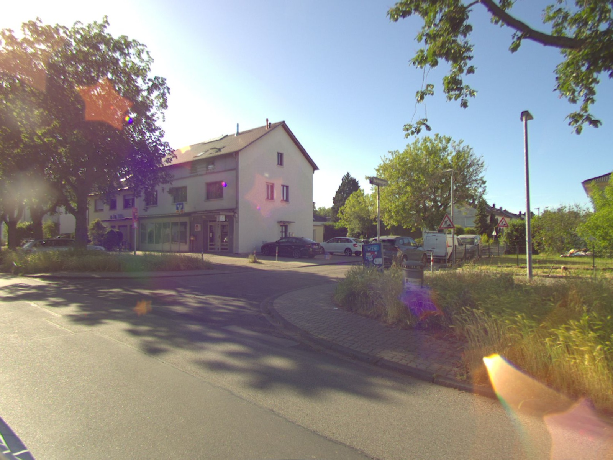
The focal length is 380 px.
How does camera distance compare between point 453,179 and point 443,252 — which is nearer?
point 443,252

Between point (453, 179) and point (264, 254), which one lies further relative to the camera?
point (453, 179)

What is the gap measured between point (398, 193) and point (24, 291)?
3799 centimetres

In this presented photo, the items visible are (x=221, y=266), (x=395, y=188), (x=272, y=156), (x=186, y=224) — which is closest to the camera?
(x=221, y=266)

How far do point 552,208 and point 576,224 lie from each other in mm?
1974

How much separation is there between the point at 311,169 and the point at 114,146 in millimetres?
19449

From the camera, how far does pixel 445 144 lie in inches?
1713

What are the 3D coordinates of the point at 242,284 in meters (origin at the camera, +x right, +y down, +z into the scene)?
(-2.07, 1.68, 12.19)

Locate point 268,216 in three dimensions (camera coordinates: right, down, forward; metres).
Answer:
(-2.99, -1.06, 30.00)

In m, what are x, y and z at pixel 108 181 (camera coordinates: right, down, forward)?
(-12.16, -2.90, 23.03)

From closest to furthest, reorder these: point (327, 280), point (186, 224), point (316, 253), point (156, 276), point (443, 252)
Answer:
point (327, 280) < point (156, 276) < point (443, 252) < point (316, 253) < point (186, 224)

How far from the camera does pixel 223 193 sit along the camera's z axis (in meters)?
32.5

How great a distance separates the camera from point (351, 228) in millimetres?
52479

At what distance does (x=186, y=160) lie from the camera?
104 feet

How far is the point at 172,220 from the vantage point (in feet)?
105

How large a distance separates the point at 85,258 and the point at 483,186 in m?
40.5

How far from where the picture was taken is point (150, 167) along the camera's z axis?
58.1 feet

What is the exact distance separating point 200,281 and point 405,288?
8.37m

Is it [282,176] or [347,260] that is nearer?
[347,260]

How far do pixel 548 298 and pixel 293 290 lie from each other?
670 cm

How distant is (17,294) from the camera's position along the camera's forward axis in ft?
32.2

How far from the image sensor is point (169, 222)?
105 feet

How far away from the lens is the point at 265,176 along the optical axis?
2980 cm
